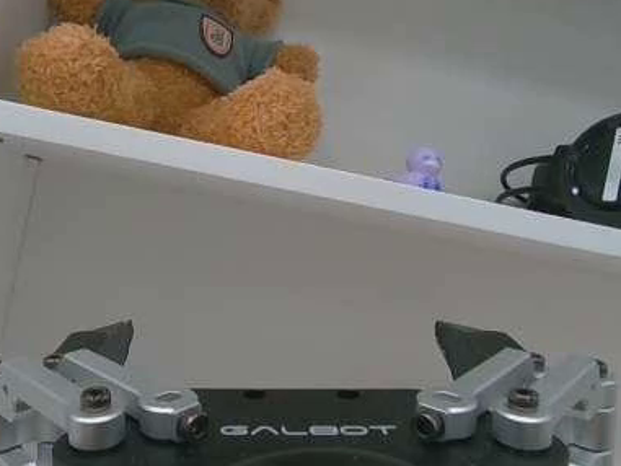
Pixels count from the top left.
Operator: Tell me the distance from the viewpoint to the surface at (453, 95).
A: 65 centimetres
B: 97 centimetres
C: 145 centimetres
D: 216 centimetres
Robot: A
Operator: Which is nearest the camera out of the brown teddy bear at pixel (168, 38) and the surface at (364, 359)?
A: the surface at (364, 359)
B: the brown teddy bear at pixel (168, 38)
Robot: B
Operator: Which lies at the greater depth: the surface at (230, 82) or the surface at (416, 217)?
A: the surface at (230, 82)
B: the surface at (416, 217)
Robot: A
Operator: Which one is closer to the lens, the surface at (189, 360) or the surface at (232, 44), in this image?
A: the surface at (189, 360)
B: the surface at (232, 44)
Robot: B
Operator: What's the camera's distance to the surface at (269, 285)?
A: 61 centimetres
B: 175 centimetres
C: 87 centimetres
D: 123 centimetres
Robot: A
